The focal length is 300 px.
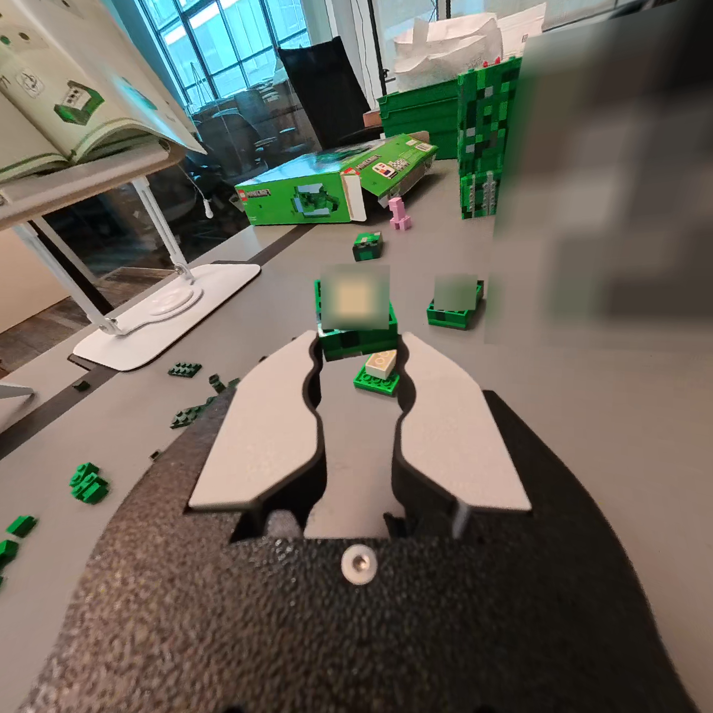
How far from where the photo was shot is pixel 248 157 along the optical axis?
323.0 cm

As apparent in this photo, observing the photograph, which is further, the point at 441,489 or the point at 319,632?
the point at 441,489

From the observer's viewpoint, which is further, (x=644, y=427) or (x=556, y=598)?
(x=644, y=427)

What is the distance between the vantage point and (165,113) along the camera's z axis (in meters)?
0.360

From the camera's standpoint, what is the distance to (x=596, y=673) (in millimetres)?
39

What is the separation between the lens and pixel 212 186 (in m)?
3.148

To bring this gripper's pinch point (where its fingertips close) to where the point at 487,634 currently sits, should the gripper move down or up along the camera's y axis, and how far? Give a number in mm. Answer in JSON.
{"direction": "down", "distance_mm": 48}

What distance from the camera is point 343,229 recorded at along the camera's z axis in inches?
19.02

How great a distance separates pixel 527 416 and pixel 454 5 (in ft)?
15.243

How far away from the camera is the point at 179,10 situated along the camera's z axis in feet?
13.483

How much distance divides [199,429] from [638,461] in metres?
0.193

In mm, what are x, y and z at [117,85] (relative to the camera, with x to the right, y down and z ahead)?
(-244, -276, 305)

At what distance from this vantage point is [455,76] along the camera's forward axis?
53.8 centimetres

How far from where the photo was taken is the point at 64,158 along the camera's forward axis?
27.0 cm

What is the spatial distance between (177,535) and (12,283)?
12.972ft

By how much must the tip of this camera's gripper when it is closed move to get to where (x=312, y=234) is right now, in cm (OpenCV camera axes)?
(-7.5, -19.8, 36.2)

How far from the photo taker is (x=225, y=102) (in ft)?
11.683

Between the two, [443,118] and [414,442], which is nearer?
[414,442]

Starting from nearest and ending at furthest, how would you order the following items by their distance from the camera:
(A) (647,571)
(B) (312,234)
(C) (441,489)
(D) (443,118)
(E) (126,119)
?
(C) (441,489), (A) (647,571), (E) (126,119), (B) (312,234), (D) (443,118)

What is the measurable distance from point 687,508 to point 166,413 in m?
0.329

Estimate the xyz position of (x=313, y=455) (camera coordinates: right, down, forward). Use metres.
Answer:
(-0.010, 0.024, 0.072)

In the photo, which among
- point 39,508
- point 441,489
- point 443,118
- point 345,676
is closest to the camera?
point 345,676

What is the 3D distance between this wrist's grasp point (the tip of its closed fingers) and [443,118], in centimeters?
66.6

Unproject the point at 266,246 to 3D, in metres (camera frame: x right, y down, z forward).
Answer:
(-0.155, -0.190, 0.516)

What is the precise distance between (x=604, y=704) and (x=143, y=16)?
7248 mm

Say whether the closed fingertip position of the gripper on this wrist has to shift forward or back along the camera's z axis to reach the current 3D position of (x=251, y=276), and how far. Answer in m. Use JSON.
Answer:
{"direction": "forward", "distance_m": 0.281}

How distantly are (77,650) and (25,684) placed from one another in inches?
7.19
